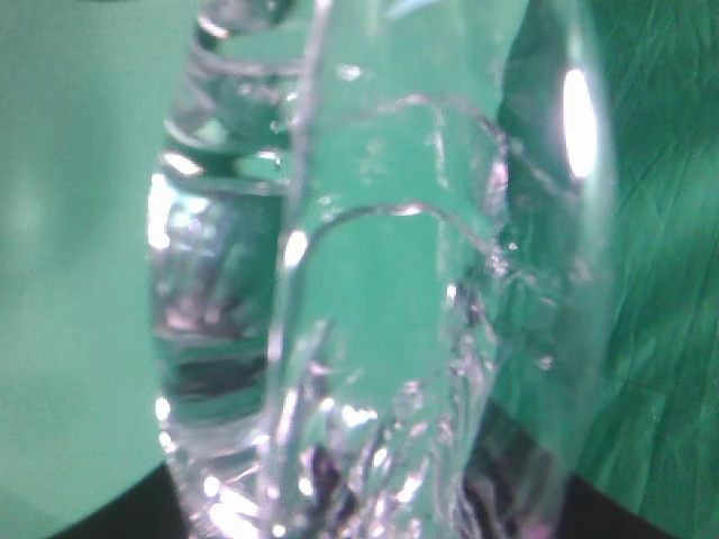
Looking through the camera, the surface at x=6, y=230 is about 15 cm away.
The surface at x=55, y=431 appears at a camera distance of 17 cm.
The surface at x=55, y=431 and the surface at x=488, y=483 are 14 cm apart.
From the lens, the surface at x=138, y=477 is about 20 cm away.
